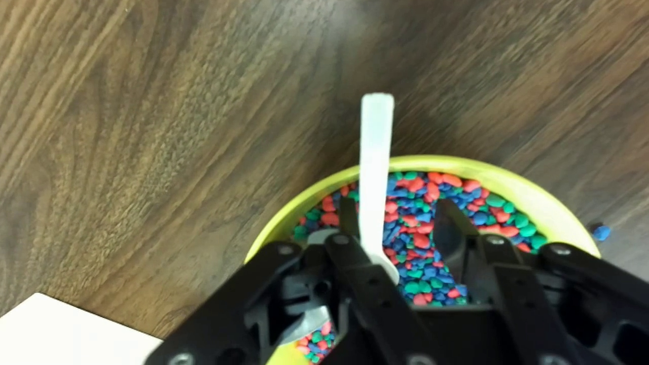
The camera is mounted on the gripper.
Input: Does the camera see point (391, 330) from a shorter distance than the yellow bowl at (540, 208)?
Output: Yep
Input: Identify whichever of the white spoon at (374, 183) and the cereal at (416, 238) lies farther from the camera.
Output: The cereal
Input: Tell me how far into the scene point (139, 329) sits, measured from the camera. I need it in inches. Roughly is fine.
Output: 11in
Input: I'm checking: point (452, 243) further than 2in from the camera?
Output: Yep
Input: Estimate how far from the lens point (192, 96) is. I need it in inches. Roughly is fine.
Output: 9in
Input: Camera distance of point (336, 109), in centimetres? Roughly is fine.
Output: 21cm
